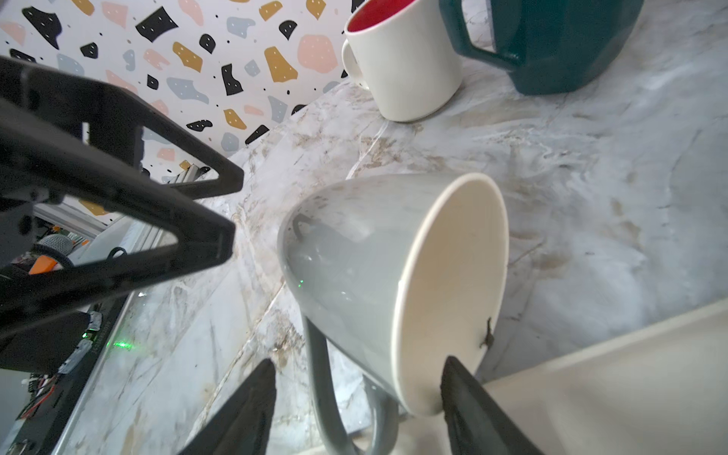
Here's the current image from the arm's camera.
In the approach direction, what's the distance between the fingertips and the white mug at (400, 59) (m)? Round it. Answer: 0.16 m more.
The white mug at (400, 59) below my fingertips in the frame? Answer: No.
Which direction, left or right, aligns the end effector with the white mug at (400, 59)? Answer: From what I can see, right.
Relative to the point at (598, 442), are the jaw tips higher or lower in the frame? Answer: In the frame, the jaw tips appear higher than the point at (598, 442).
